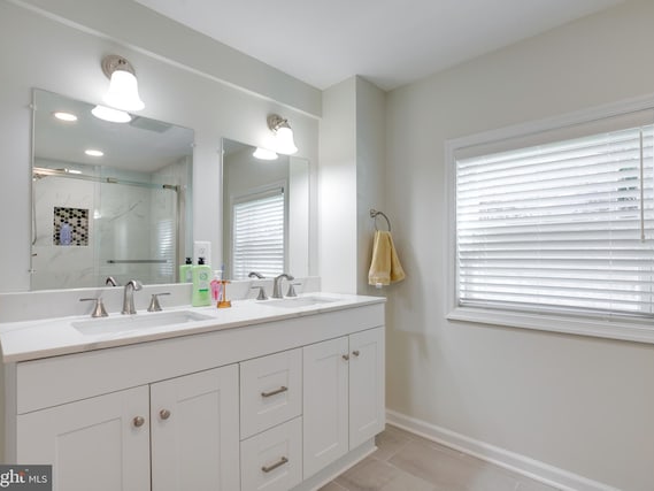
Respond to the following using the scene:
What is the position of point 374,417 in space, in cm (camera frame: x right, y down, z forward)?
(29, 104, 211)

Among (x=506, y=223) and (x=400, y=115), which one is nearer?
(x=506, y=223)

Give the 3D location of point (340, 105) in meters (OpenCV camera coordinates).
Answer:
(0.10, -1.01, 2.53)

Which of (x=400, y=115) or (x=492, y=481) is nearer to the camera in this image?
(x=492, y=481)

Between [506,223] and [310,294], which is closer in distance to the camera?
[506,223]

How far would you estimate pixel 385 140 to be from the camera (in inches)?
104

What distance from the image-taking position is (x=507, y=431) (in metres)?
2.00

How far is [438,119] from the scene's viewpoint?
2.35 metres

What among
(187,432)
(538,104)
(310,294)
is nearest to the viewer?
(187,432)

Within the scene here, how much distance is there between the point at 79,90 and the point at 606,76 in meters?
2.51

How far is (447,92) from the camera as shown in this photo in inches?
91.0

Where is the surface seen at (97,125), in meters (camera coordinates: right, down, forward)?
(-1.08, -0.56, 1.70)

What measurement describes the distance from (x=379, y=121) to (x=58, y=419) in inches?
95.3

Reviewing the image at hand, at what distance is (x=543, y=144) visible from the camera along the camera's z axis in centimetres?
189

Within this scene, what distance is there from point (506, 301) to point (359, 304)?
2.89 feet

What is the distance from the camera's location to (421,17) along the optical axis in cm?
183

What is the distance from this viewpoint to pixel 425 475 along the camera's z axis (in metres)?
1.91

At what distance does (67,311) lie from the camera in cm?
156

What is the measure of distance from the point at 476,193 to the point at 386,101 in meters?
1.02

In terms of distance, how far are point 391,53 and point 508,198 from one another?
113 centimetres

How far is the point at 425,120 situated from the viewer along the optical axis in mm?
2416

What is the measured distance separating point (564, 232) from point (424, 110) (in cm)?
121

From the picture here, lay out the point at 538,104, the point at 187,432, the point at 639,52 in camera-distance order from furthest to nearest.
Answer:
the point at 538,104, the point at 639,52, the point at 187,432
